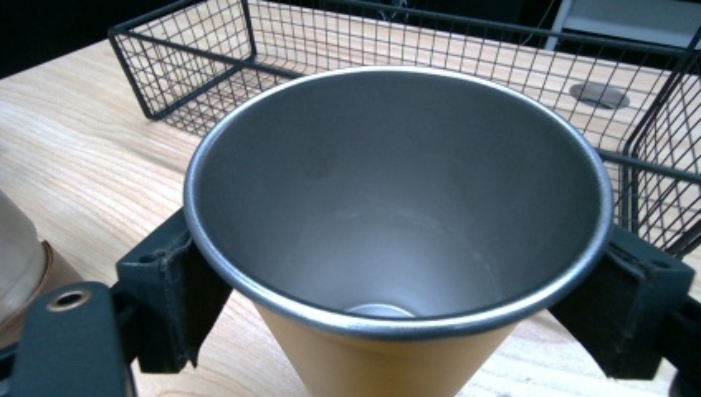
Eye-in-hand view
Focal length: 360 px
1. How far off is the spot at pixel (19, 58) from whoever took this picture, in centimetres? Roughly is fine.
About 88 cm from the camera.
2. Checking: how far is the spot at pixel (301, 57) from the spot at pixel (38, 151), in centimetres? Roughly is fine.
26 cm
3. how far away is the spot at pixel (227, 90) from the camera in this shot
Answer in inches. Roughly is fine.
Somewhere near 14 in.
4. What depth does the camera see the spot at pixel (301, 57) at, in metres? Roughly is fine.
It's about 0.40 m away.
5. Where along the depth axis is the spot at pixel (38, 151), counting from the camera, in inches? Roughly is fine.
Depth: 11 in.
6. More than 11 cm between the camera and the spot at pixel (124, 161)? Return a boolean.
True
